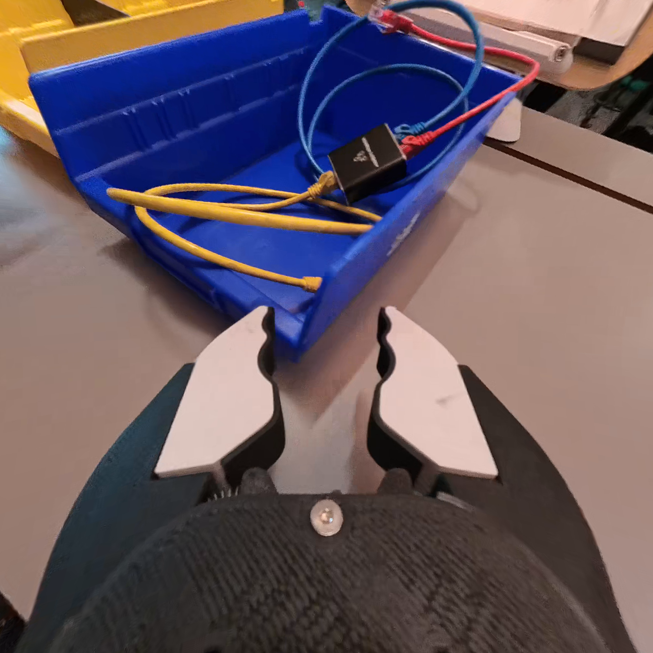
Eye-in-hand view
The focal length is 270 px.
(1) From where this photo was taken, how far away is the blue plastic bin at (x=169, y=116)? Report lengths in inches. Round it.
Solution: about 8 inches
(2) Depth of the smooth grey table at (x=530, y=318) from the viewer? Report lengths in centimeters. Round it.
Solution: about 24 centimeters
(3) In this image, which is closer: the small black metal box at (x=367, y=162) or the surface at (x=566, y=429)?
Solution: the surface at (x=566, y=429)
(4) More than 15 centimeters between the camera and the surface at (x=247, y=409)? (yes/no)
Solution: no
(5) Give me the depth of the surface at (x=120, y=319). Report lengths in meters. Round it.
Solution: about 0.20 meters
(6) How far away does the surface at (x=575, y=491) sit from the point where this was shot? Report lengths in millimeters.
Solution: about 173 millimeters
